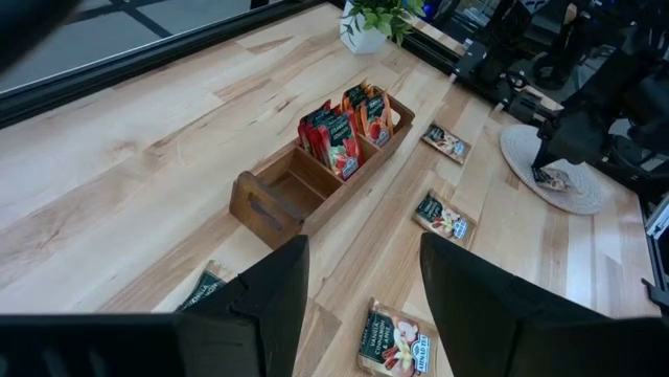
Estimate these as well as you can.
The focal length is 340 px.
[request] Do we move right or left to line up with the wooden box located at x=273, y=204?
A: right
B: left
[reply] B
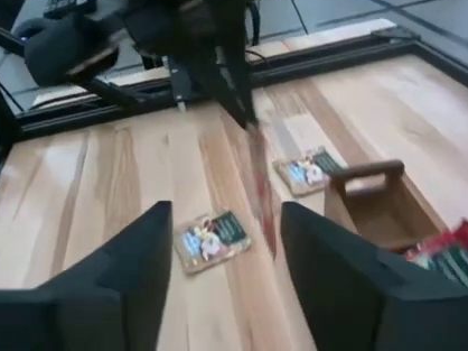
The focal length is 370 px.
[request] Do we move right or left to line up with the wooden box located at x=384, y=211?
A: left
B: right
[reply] B
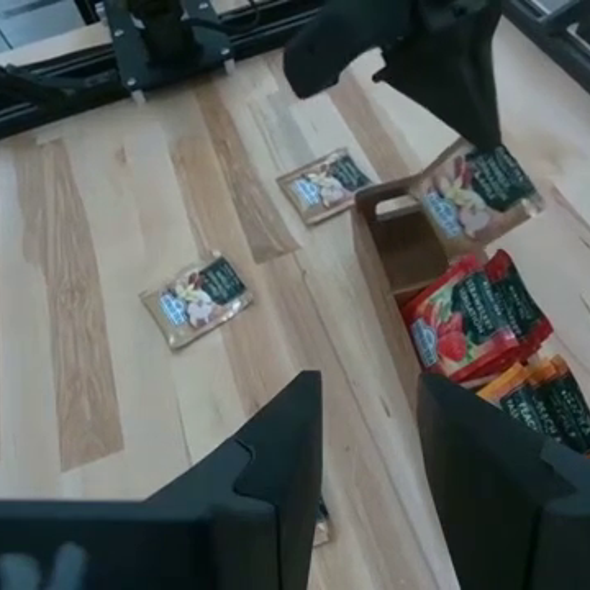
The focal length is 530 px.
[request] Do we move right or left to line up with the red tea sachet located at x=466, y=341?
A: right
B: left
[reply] A
